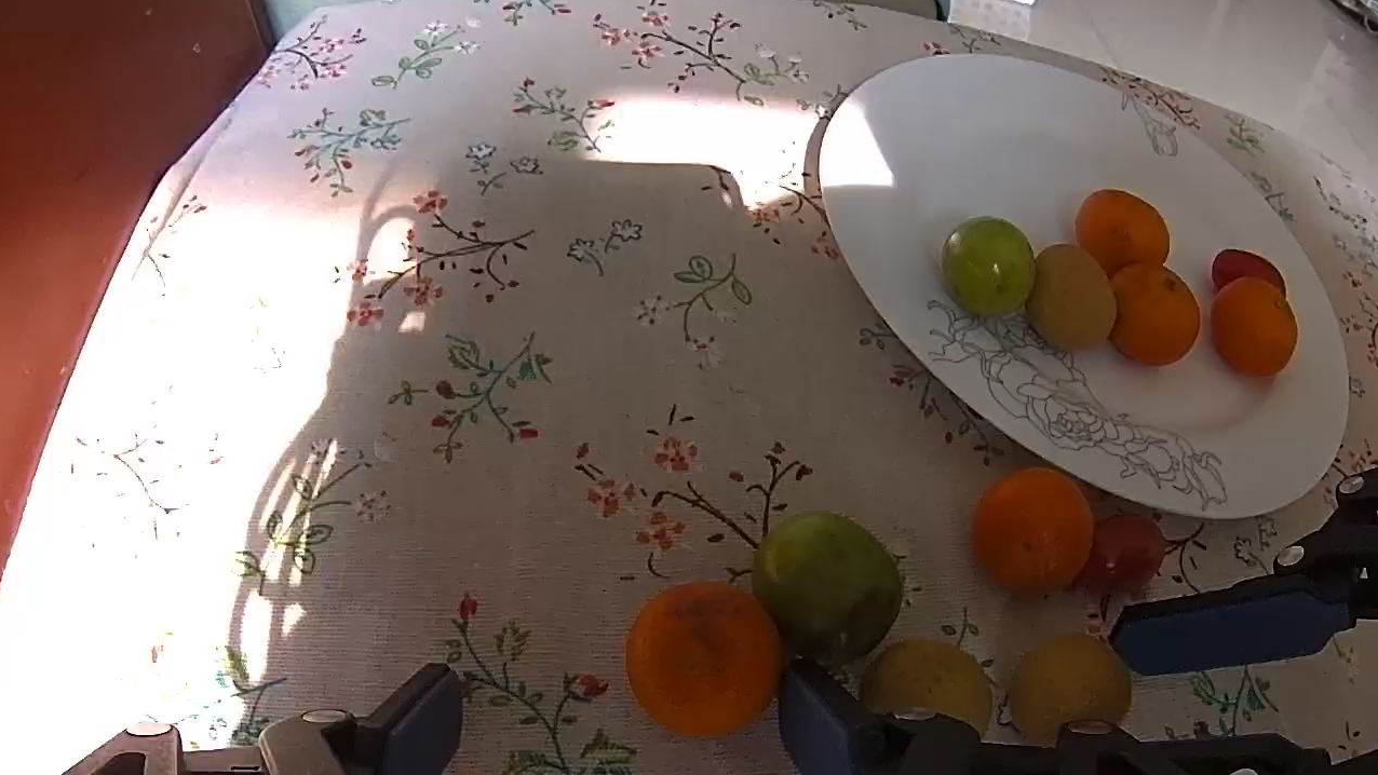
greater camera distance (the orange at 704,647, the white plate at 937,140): the white plate
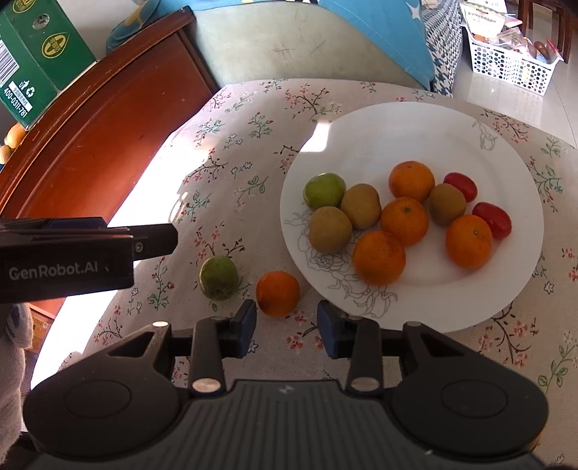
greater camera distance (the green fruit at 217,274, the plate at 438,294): the green fruit
